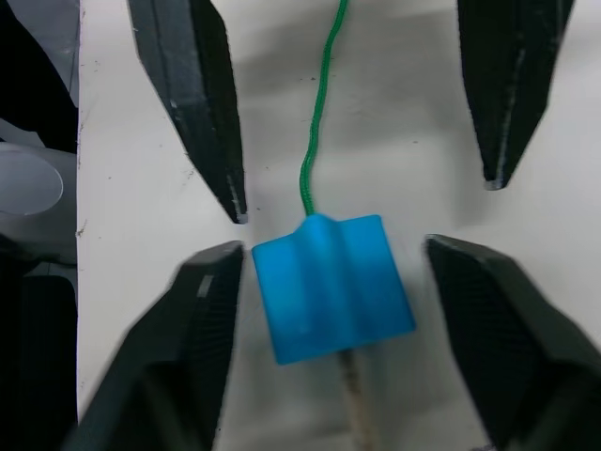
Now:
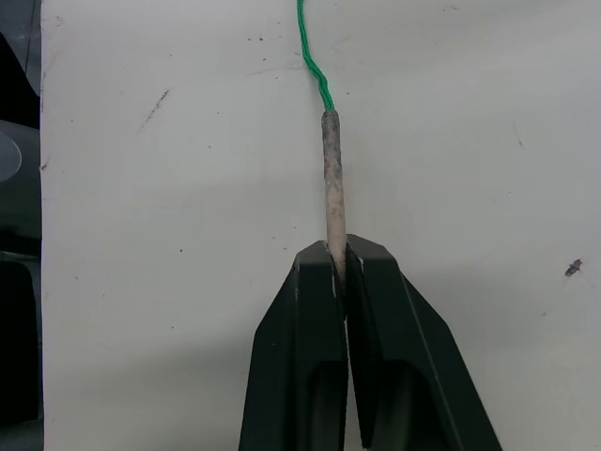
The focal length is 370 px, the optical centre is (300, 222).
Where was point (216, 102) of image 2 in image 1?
[264, 155]
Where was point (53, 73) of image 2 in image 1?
[90, 123]
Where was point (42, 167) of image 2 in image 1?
[78, 233]
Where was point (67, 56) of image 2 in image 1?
[105, 104]
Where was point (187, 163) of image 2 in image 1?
[233, 227]
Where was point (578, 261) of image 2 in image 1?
out of view
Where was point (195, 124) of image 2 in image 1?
hidden
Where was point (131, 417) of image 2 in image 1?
out of view
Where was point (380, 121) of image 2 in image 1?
[455, 177]
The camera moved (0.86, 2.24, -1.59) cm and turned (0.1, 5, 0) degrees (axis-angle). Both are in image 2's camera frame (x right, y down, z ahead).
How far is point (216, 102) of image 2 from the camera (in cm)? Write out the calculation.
Match in image 1: (264, 155)
Lens distortion: small
With the camera's turn undone = (264, 155) rotated by (-0.1, -5, 0) degrees = (231, 155)
Parallax in y = 155 - 102 = 53 px
Pixels from centre = 155 - 222 = -67 px
Depth = (focal length * move down - pixels from centre * move ahead) / parallax = (370 * 2.24 - (-67) * (-1.59)) / 53 = (828.8 - 106.53) / 53 = 722.27 / 53 = 13.6 cm
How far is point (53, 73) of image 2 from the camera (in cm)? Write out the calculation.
Match in image 1: (90, 123)
Lens distortion: small
With the camera's turn undone = (90, 123) rotated by (-0.1, -5, 0) degrees = (45, 118)
Parallax in y = 118 - 73 = 45 px
Pixels from centre = 118 - 222 = -104 px
Depth = (focal length * move down - pixels from centre * move ahead) / parallax = (370 * 2.24 - (-104) * (-1.59)) / 45 = (828.8 - 165.36) / 45 = 663.44 / 45 = 14.7 cm
